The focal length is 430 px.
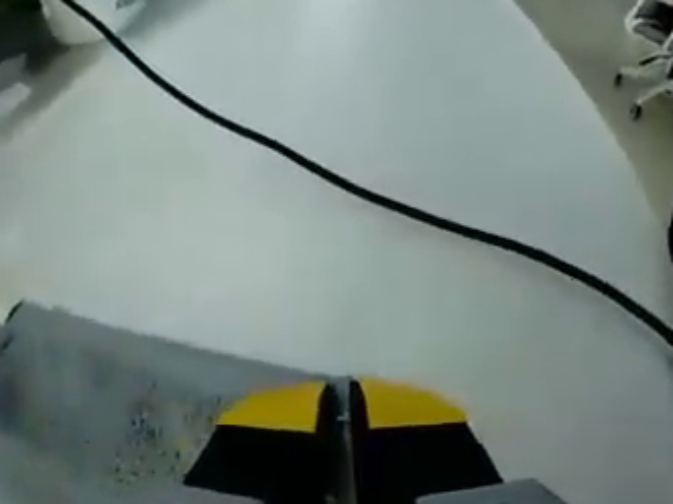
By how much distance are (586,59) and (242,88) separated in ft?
8.16

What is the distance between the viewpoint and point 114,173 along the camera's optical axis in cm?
20.0

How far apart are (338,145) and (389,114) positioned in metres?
0.04

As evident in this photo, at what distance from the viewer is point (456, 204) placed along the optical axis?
179mm

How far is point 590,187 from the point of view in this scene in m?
0.18

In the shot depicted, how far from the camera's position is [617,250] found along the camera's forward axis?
15.7 centimetres

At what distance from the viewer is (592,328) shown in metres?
0.14

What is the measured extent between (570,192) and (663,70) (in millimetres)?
2238

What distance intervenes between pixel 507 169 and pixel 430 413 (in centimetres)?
13.9

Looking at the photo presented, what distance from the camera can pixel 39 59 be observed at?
32.4 cm

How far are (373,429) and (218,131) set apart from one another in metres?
0.18

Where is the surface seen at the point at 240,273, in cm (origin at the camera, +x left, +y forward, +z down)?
(3.6, 15.9, 0.8)

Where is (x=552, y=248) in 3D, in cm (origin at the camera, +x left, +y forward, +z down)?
(-8.8, 16.1, 0.1)

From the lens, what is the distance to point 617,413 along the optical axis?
0.11 meters

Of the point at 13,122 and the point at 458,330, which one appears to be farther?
the point at 13,122

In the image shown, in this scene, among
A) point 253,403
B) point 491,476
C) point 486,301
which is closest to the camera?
point 491,476

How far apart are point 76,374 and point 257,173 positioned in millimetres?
120

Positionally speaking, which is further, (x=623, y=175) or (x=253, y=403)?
(x=623, y=175)

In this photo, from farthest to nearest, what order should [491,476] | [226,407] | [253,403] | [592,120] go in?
[592,120] > [226,407] > [253,403] > [491,476]

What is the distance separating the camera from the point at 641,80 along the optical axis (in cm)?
184.3

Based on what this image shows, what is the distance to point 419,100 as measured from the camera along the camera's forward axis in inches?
9.31

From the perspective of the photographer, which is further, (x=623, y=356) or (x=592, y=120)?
(x=592, y=120)

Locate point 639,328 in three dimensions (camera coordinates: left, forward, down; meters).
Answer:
(-0.113, 0.132, 0.034)
